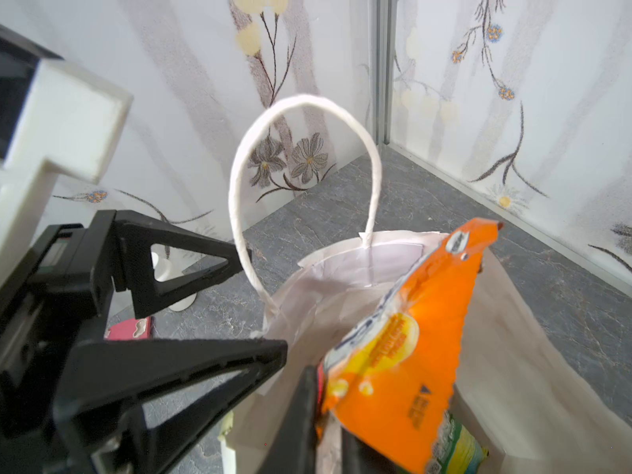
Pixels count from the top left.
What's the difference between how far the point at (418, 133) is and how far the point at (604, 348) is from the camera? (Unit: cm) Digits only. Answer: 25.0
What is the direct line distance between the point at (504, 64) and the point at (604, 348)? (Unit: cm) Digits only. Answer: 39.4
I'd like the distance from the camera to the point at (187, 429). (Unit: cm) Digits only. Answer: 11.8
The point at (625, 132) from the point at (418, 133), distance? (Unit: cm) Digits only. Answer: 32.8
